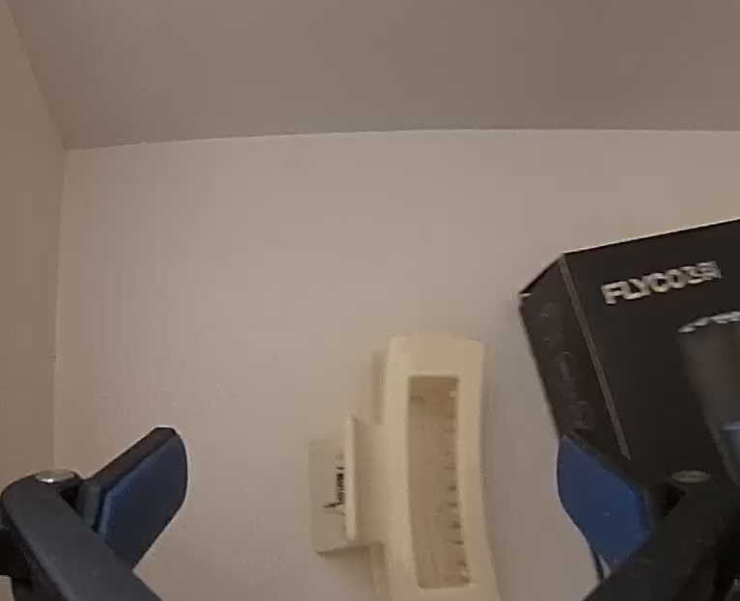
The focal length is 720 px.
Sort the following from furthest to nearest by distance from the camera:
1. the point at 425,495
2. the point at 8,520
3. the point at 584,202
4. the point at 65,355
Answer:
the point at 584,202 → the point at 65,355 → the point at 425,495 → the point at 8,520

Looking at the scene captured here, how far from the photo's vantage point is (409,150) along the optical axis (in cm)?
26.8

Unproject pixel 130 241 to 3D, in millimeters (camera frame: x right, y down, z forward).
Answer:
(-83, -20, 240)

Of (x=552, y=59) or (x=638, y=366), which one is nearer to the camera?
(x=638, y=366)

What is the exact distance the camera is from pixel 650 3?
0.21m

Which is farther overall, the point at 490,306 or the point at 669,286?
the point at 490,306

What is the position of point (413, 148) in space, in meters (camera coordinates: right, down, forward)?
(0.016, -0.058, 0.269)

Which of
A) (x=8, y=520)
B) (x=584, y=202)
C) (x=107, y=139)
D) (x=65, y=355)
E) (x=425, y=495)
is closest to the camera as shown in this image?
(x=8, y=520)

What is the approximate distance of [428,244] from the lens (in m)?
0.26

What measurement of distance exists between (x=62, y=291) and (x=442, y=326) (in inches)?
5.15

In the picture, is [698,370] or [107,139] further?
[107,139]

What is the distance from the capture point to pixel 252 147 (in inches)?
10.22

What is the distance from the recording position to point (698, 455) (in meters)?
0.19

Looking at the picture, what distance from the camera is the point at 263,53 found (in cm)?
21.7

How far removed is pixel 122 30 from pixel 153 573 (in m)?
0.16

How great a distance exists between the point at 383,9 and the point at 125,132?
0.10 meters

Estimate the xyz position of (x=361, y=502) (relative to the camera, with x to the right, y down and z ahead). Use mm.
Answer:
(-2, 56, 194)

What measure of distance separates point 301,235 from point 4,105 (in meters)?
0.11

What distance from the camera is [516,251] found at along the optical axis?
26.0 cm

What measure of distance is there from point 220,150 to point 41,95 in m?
0.07

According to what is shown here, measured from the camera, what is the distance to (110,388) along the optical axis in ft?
0.73

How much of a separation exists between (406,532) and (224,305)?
9.7cm

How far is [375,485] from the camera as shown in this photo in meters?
0.20
